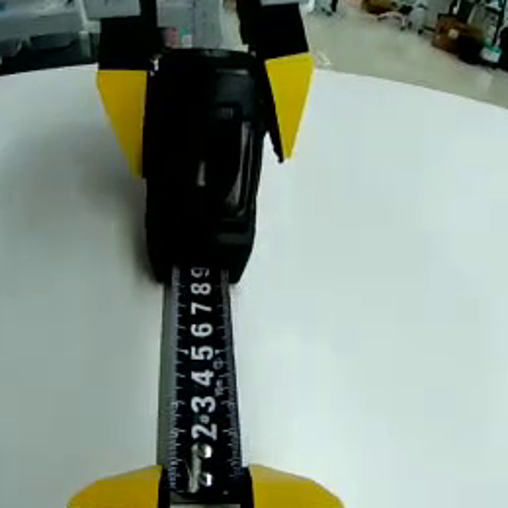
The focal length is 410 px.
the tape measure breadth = 0.024m
